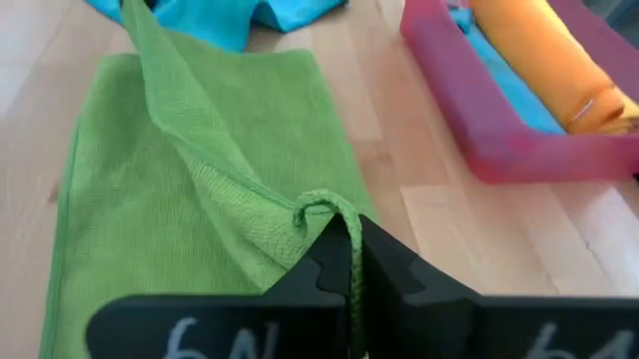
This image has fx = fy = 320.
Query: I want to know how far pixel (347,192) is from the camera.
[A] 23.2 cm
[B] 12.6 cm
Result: A
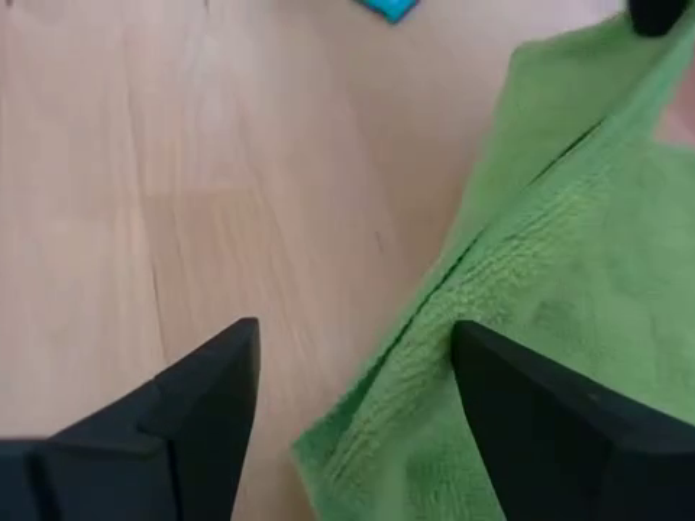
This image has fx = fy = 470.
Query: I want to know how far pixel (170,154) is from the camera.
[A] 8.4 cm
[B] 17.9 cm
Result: B
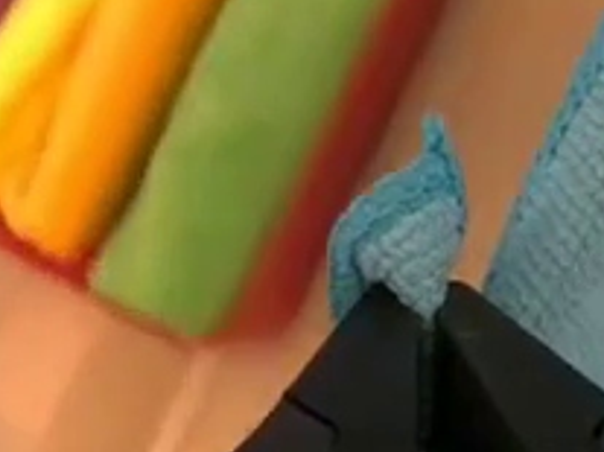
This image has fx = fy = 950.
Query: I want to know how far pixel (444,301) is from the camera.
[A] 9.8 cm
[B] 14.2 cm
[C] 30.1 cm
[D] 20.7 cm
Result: A
